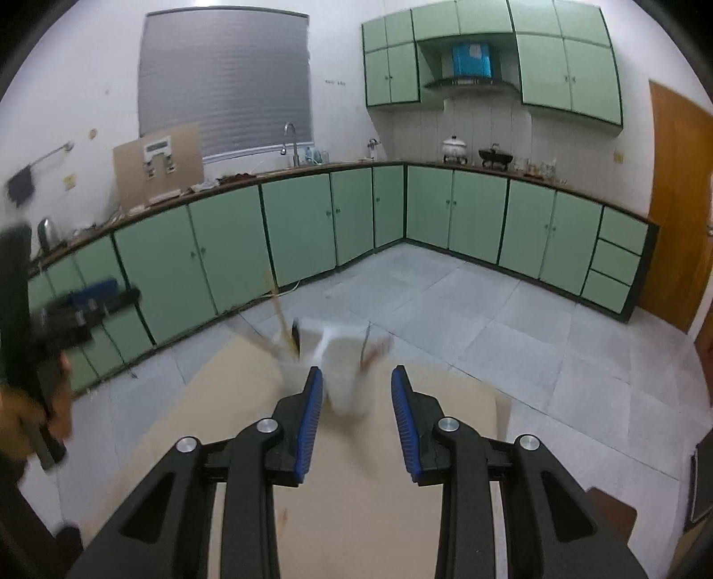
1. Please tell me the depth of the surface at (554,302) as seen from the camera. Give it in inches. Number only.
63.1
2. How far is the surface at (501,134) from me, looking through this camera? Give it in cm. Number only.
188.8
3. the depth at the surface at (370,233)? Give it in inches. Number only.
86.8
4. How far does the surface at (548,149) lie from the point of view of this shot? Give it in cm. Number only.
163.9
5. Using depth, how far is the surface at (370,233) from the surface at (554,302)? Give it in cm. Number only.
155.6
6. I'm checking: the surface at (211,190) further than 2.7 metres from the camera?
no
